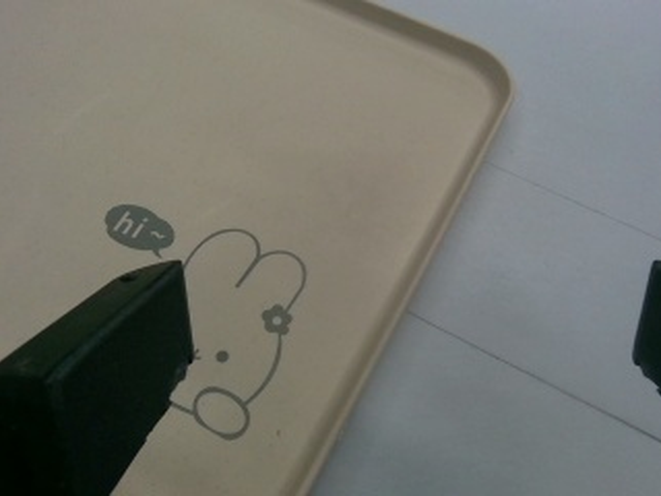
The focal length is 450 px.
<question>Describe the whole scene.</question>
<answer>A beige tray with rounded corners and a raised rim rests on a pale surface crossed by thin lines. It is printed with a grey line drawing of a bunny wearing a flower, next to a speech bubble that says "hi~". Dark gripper fingers come in from the left and right edges, and the left one covers part of the drawing.</answer>
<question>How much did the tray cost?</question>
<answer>Can't tell from the photo.</answer>
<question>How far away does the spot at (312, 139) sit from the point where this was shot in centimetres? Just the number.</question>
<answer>22</answer>
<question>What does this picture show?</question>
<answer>A beige tray with a cartoon bunny printed on it lies on a pale surface, with dark gripper fingers at the sides of the view.</answer>
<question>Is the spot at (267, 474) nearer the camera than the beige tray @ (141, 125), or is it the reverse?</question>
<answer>spot at (267, 474)</answer>
